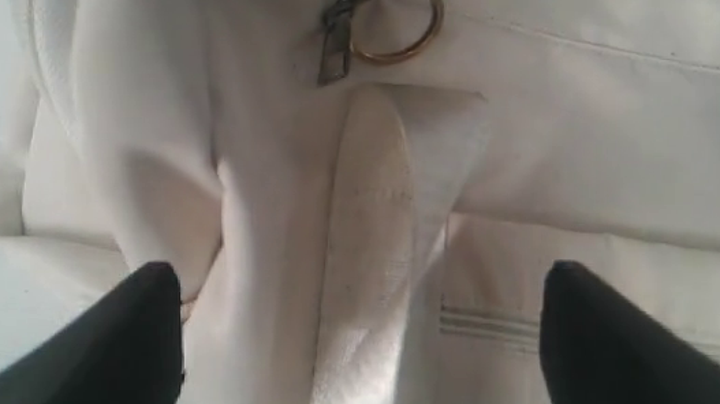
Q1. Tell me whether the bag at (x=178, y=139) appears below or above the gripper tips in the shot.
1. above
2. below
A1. 1. above

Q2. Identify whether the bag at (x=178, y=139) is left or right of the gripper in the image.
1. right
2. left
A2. 2. left

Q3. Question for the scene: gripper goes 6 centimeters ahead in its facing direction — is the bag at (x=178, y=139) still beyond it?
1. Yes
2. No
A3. 2. No

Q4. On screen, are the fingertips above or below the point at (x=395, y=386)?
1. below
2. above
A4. 2. above

